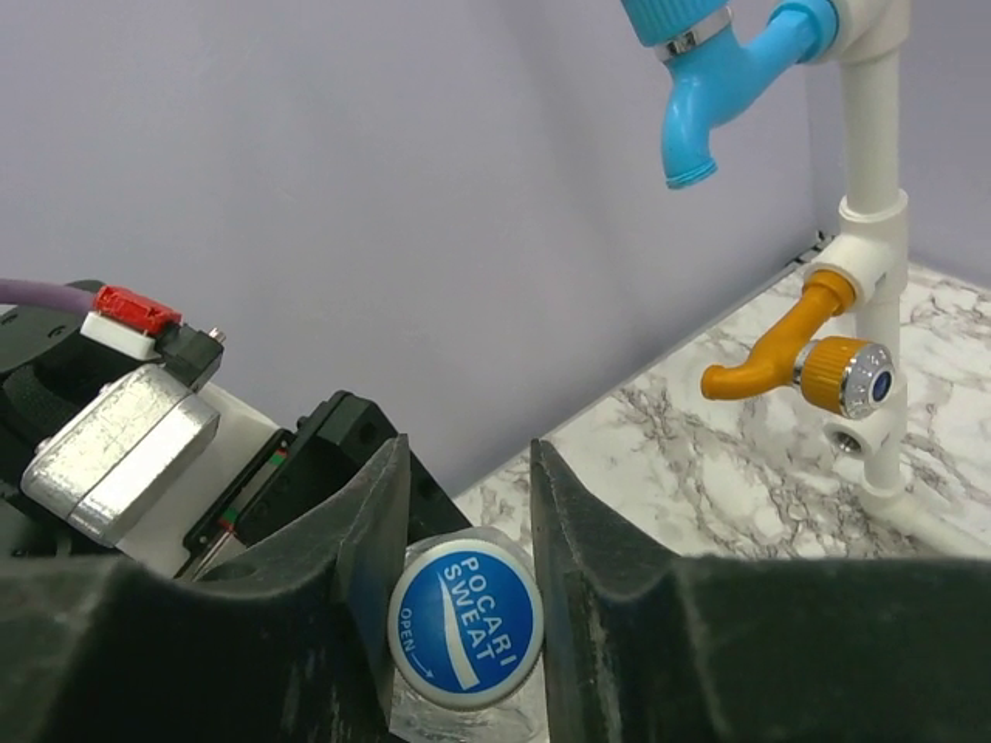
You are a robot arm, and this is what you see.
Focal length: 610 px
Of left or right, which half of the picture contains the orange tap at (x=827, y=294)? right
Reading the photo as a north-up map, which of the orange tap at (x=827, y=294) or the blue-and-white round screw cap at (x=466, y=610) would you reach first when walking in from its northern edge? the orange tap
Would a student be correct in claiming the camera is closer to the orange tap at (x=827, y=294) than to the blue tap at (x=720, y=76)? no
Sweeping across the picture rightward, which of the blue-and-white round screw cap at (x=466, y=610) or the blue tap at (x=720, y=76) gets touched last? the blue tap
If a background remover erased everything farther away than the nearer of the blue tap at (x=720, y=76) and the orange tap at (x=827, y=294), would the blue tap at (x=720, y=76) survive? yes
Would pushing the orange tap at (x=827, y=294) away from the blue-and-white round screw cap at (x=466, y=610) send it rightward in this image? yes
